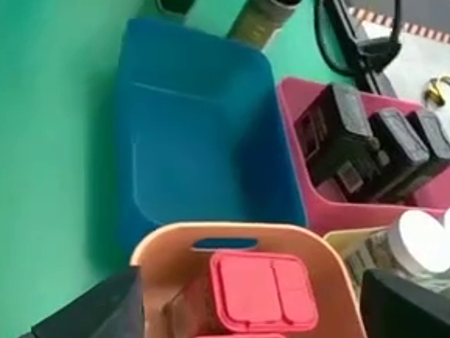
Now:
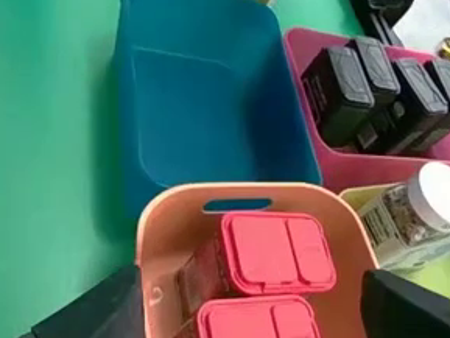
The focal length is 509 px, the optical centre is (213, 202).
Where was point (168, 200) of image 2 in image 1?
[160, 237]
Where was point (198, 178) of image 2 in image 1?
[189, 216]
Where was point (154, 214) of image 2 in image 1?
[146, 250]
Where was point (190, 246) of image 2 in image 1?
[179, 282]
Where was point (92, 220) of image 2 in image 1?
[84, 251]
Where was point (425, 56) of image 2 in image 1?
[410, 106]
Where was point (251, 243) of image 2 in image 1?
[238, 282]
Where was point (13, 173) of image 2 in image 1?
[10, 202]
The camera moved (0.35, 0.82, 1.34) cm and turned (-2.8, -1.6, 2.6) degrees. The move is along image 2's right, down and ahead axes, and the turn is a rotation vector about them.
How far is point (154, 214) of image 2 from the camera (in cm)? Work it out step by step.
Match in image 1: (146, 250)
Lens distortion: small
With the camera's turn undone = (146, 250) rotated by (2.8, 1.6, -2.6) degrees = (162, 228)
Shift in y = 228 - 214 = 14 px
Pixels from centre = 228 - 202 = 26 px
Depth = (focal length * move down - pixels from centre * move ahead) / shift = (509 * 0.82 - 26 * 1.34) / 14 = (417.38 - 34.84) / 14 = 382.54 / 14 = 27.3 cm
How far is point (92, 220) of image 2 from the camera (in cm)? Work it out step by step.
Match in image 1: (84, 251)
Lens distortion: small
With the camera's turn undone = (84, 251) rotated by (2.8, 1.6, -2.6) degrees = (101, 231)
Shift in y = 231 - 220 = 11 px
Pixels from centre = 231 - 202 = 29 px
Depth = (focal length * move down - pixels from centre * move ahead) / shift = (509 * 0.82 - 29 * 1.34) / 11 = (417.38 - 38.86) / 11 = 378.52 / 11 = 34.4 cm
